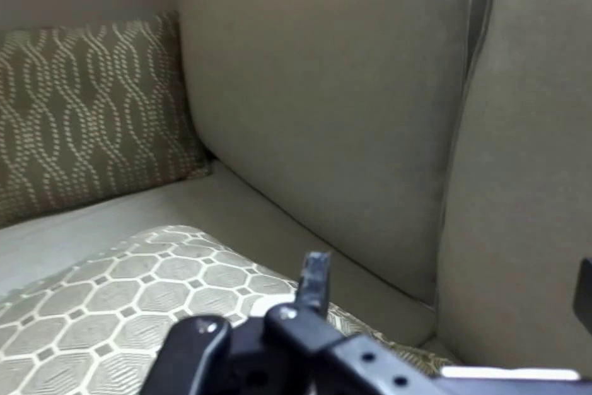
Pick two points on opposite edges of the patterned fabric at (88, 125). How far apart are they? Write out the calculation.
Actual size ~ 30.0 cm
Endpoints: (78, 28), (96, 201)
Size in the image = sqrt((96 - 78)**2 + (201 - 28)**2) = 174 px
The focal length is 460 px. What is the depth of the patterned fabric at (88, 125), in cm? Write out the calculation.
Distance from the camera = focal length * actual size / size in the image = 460 * 30.0 / 174 = 79.3 cm
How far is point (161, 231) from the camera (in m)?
0.514
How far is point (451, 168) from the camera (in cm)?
43.7
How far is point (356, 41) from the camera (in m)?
0.504
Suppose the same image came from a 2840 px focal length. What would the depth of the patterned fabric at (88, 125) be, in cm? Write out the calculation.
Distance from the camera = focal length * actual size / size in the image = 2840 * 30.0 / 174 = 489.7 cm
